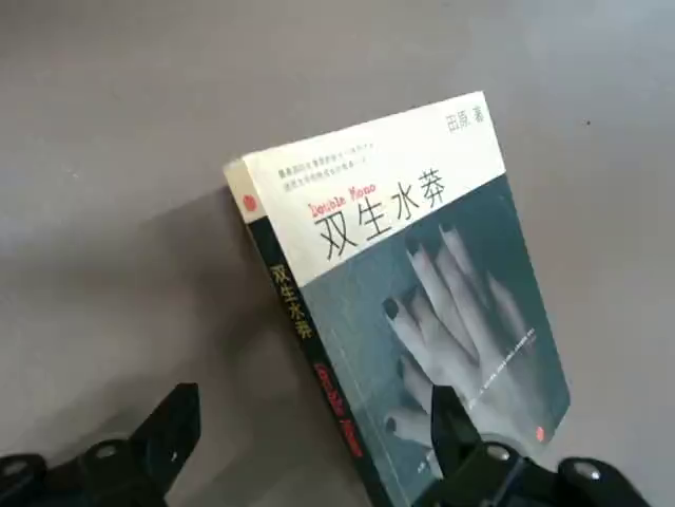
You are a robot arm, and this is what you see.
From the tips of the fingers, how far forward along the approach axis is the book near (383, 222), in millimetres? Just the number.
31
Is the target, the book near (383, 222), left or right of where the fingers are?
right
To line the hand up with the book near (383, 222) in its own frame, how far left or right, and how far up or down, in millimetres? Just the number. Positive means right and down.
27, -63
